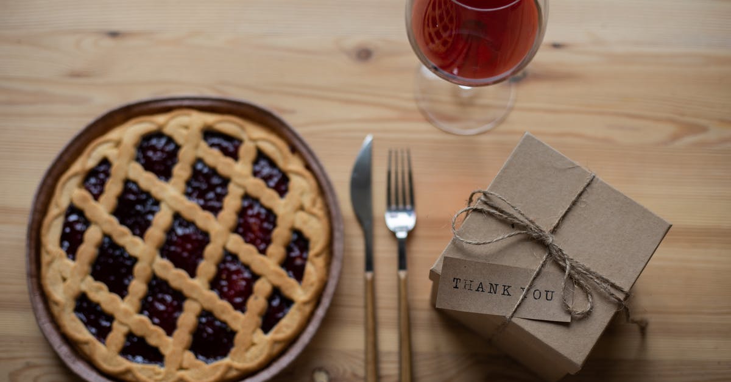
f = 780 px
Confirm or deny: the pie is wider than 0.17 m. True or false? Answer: true
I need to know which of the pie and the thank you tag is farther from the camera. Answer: That would be the pie.
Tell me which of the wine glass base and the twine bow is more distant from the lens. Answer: I'd go with the wine glass base.
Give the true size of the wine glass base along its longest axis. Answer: It comes to about 0.078 m.
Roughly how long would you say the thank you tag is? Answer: I'd guess 0.084 m.
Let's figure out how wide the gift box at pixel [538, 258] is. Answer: 0.126 m wide.
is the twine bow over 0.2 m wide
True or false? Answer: false
